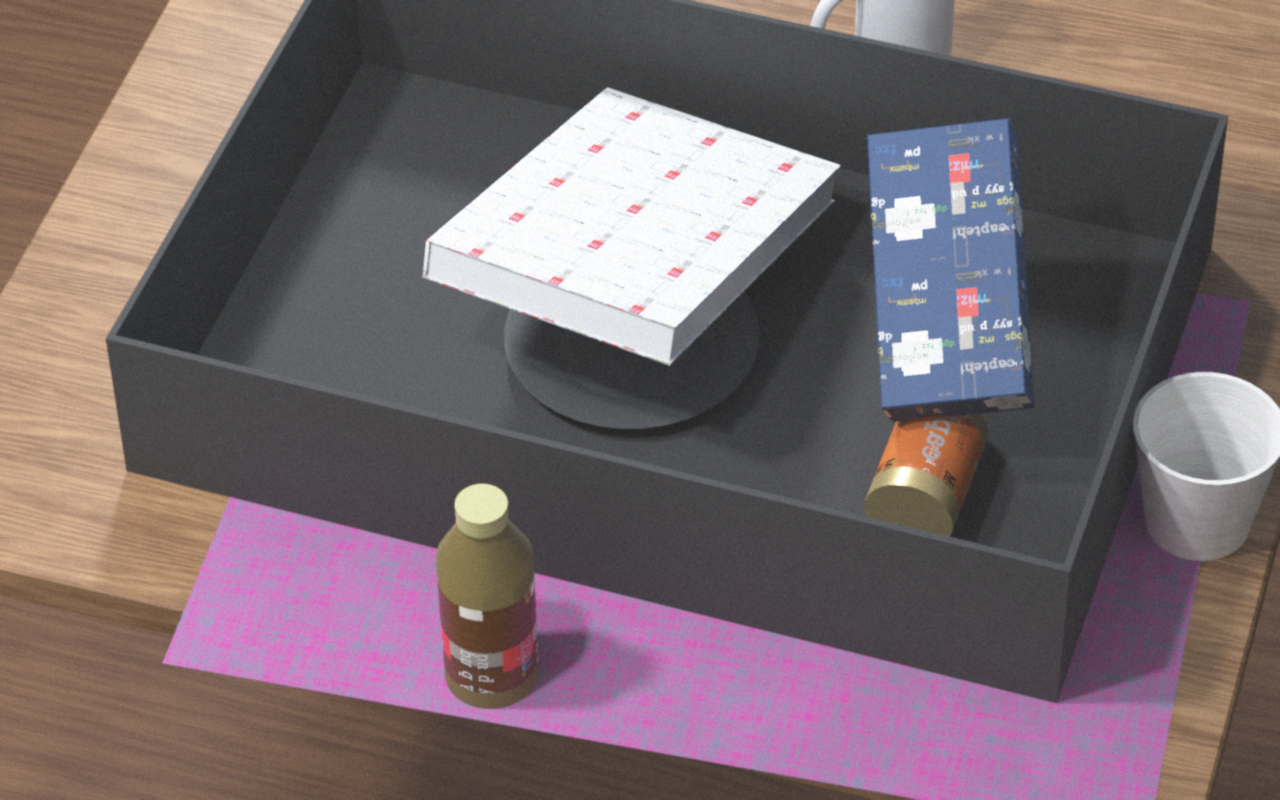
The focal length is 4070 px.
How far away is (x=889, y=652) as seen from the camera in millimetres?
2431

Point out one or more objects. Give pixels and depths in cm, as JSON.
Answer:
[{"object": "book", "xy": [632, 224], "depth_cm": 254.1}, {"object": "cup", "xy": [1204, 461], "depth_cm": 251.6}]

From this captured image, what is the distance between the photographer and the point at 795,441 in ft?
8.385

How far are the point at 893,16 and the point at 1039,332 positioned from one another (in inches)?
9.67

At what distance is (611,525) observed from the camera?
243.1 cm

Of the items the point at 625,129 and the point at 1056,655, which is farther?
the point at 625,129

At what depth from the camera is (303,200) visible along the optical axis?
2.709 m

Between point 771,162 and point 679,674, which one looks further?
point 771,162

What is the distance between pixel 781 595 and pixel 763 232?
0.836ft

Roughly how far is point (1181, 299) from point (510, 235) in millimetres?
426

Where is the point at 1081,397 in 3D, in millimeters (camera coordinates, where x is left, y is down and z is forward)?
(-279, -2, 2578)

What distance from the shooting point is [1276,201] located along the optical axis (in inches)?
106.33

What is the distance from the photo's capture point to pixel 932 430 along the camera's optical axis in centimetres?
248.5

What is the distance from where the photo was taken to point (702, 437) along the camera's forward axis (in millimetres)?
2559

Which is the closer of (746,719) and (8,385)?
(746,719)

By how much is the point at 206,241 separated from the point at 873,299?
0.431 m

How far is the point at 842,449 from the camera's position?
2.551 m

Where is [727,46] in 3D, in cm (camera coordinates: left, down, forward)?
(-5.7, -23.2, 267.7)
